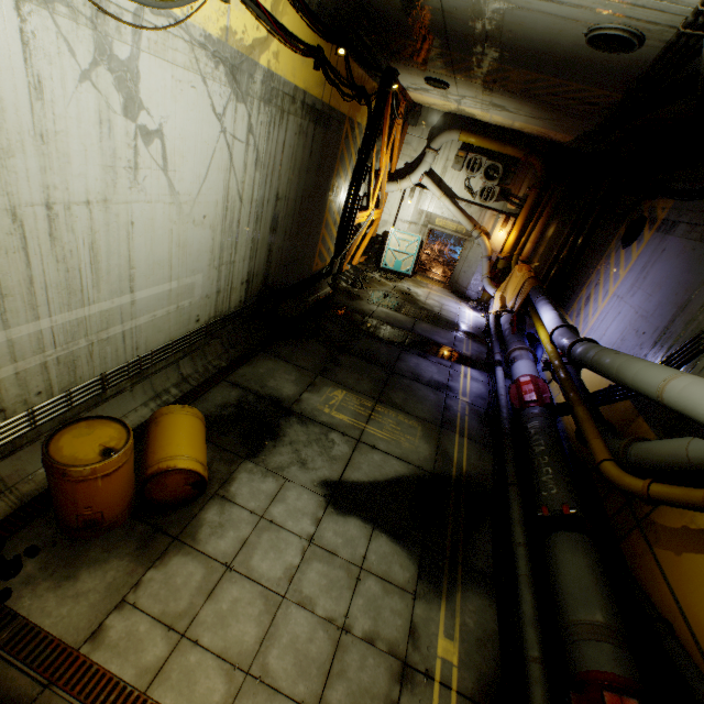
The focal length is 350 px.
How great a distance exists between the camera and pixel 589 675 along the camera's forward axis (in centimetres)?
368

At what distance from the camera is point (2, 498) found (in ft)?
13.6

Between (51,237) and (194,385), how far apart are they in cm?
356

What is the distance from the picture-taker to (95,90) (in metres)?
3.59

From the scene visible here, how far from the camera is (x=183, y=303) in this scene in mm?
6117

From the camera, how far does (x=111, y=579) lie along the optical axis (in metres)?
3.81

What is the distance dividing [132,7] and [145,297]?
10.8 ft

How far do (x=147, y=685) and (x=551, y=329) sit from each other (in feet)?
30.5

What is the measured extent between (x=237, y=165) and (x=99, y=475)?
16.9ft

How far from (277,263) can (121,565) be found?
22.5ft

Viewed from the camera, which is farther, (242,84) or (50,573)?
(242,84)

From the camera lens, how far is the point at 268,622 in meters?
3.86

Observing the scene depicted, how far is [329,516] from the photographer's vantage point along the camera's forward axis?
516 centimetres

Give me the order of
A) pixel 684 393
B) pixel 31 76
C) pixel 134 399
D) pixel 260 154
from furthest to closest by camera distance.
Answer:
1. pixel 260 154
2. pixel 134 399
3. pixel 684 393
4. pixel 31 76

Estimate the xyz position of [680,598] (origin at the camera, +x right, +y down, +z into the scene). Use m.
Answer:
(4.08, 3.07, 4.38)

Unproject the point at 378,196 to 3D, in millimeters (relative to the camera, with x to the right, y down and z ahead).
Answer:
(1343, -7759, 17547)

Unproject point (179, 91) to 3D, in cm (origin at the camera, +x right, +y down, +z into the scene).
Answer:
(-220, -332, 450)

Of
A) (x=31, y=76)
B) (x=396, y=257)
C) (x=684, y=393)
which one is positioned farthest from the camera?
(x=396, y=257)

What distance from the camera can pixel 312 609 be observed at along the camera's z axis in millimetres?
4070

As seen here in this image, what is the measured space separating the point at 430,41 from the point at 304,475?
9.64 m

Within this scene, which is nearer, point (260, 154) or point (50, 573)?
point (50, 573)

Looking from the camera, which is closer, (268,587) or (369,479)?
(268,587)

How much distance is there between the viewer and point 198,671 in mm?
3369
